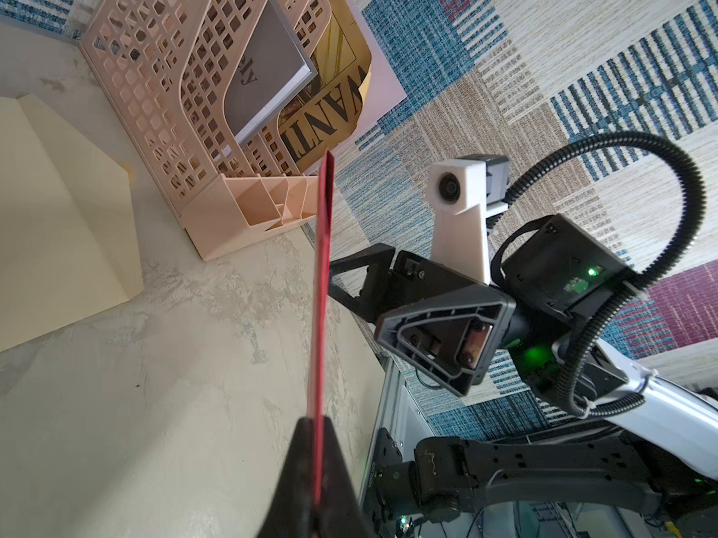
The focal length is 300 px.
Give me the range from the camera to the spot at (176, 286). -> Around 323 millimeters.
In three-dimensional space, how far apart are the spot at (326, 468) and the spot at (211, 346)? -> Around 309 millimeters.
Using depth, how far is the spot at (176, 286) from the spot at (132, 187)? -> Around 125 millimeters.
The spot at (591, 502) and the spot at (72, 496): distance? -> Around 537 millimeters.
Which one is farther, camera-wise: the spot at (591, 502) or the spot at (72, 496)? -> The spot at (591, 502).
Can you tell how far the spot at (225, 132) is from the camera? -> Around 402 millimeters.
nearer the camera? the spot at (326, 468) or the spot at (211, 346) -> The spot at (326, 468).
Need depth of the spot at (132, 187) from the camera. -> Around 325 millimeters.
